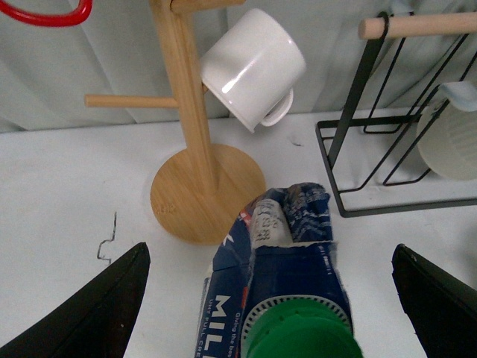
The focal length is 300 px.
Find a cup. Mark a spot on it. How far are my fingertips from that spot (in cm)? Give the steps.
Where the fingertips would meet: pixel (264, 246), depth ~ 10.2 cm
Cup: pixel (250, 70), depth ~ 20.7 cm
Ahead = object depth - fingertip depth = 20.7 - 10.2 = 10.5 cm
Right of the fingertips ~ 0.0 cm
Down from the fingertips ~ -10.0 cm
Straight-line distance = sqrt(ahead**2 + right**2 + down**2) = sqrt(10.5**2 + 0.0**2 + (-10.0)**2) = 14.5 cm
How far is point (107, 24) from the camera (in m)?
0.25
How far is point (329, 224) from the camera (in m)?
0.09
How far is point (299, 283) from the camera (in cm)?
7.4
